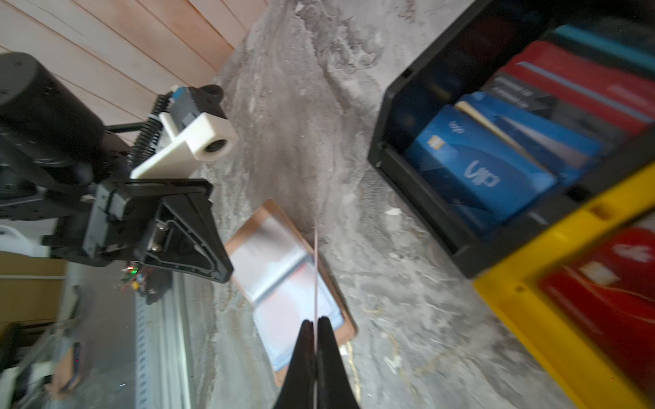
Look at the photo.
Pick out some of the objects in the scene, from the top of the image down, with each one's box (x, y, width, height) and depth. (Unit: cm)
1. black plastic bin: [368, 0, 287, 278]; 15.9 cm
2. blue card: [460, 92, 143, 92]; 14.6 cm
3. blue card: [404, 105, 152, 129]; 16.6 cm
4. white card: [230, 216, 78, 89]; 26.6 cm
5. white card: [253, 261, 91, 110]; 24.0 cm

